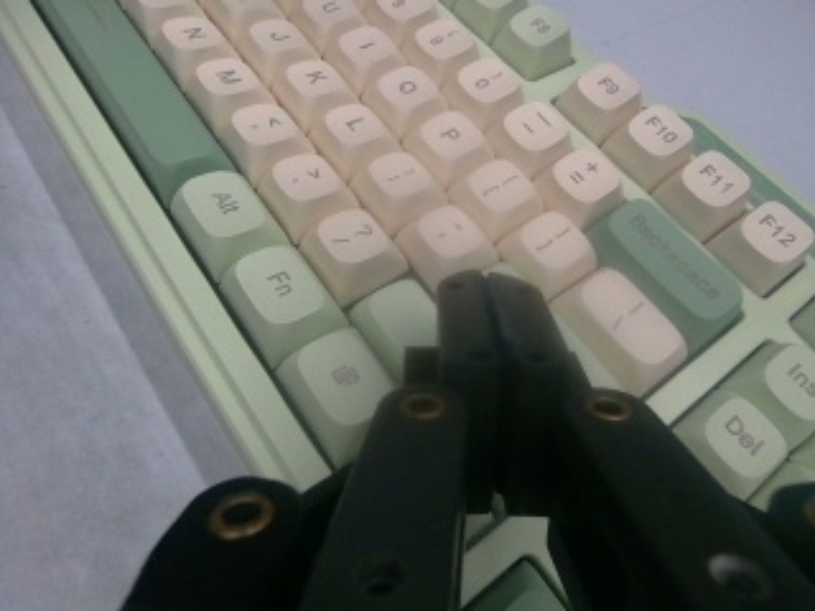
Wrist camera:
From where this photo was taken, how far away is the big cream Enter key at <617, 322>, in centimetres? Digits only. 11.6
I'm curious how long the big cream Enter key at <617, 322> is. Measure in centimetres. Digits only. 2.6
